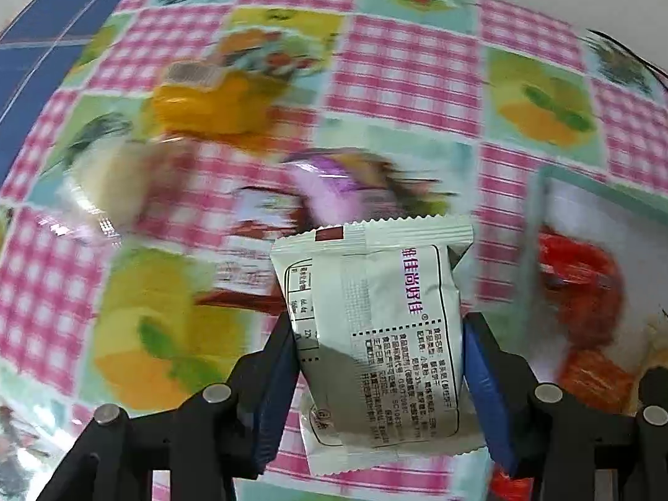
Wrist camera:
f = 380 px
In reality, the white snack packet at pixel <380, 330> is 49 mm wide.
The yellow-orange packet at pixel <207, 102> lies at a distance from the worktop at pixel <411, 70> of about 166 mm.
